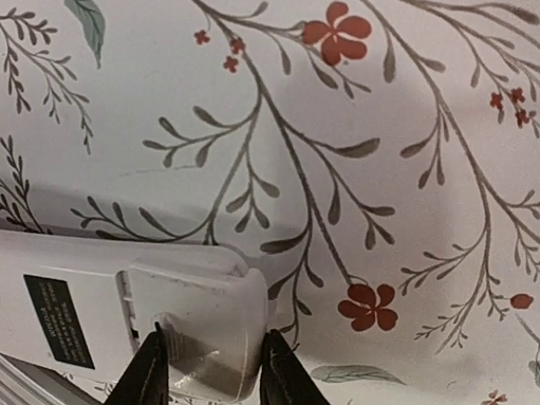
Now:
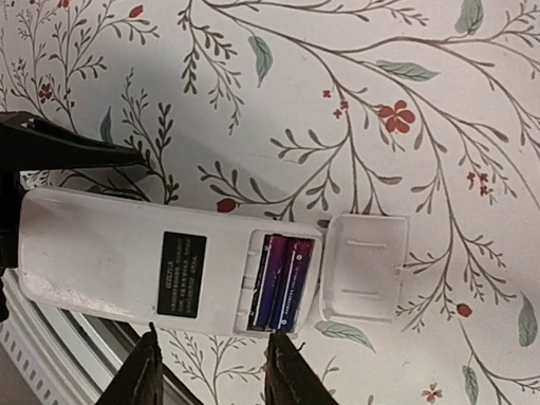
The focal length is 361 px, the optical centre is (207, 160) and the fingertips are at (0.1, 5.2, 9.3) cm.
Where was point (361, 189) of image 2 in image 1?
[315, 179]
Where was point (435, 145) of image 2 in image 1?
[422, 63]
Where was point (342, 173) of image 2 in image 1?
[274, 162]
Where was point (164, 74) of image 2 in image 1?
out of view
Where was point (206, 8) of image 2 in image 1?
out of view
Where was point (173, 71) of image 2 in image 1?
out of view
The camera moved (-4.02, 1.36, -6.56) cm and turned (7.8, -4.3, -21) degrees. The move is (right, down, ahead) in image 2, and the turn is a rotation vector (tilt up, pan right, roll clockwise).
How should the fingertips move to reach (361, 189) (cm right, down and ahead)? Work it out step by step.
Same point in image 1: (315, 179)
Lens distortion: small
With the camera's turn undone = (315, 179) rotated by (-7.8, 4.3, 21) degrees = (324, 274)
Parallax in y = 274 − 189 = 85 px
Pixels from centre = 274 − 160 = 114 px
Depth = (focal length × move down − pixels from centre × move ahead) / parallax = (361 × 1.36 − 114 × (-6.56)) / 85 = (490.96 − (-747.84)) / 85 = 1238.8 / 85 = 14.6 cm
Right of the camera ≈ 6.7 cm
Down from the camera ≈ 1.3 cm
Offset = (right, down, depth) − fingertips = (6.7, 1.3, 14.6) − (0.1, 5.2, 9.3) = (6.6, -3.9, 5.3) cm
Between the fingers? no
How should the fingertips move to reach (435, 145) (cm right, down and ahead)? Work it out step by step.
Same point in image 1: (422, 63)
Lens distortion: noticeable, but triangulation still works here
With the camera's turn undone = (422, 63) rotated by (-7.8, 4.3, 21) degrees = (470, 200)
Parallax in y = 200 − 145 = 55 px
Pixels from centre = 200 − 160 = 40 px
Depth = (focal length × move down − pixels from centre × move ahead) / parallax = (361 × 1.36 − 40 × (-6.56)) / 55 = (490.96 − (-262.4)) / 55 = 753.36 / 55 = 13.7 cm
Right of the camera ≈ 10.0 cm
Down from the camera ≈ -0.7 cm
Offset = (right, down, depth) − fingertips = (10.0, -0.7, 13.7) − (0.1, 5.2, 9.3) = (9.9, -5.9, 4.4) cm
Between the fingers? no
